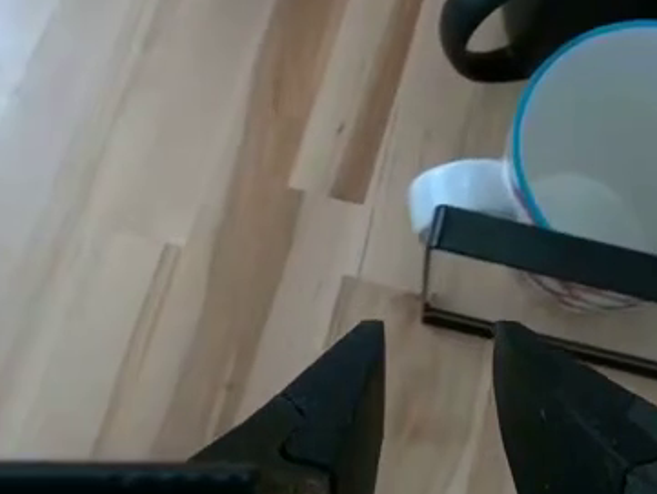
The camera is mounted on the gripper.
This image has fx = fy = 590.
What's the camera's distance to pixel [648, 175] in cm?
About 22.5 cm.

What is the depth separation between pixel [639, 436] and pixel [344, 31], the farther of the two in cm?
About 29.4 cm.

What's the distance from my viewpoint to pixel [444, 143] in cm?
About 32.8 cm.

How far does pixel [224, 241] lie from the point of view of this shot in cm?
About 33.1 cm.

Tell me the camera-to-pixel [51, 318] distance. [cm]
About 33.3 cm.

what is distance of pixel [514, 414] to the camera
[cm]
About 8.9 cm.

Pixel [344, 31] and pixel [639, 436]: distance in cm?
About 33.1 cm.

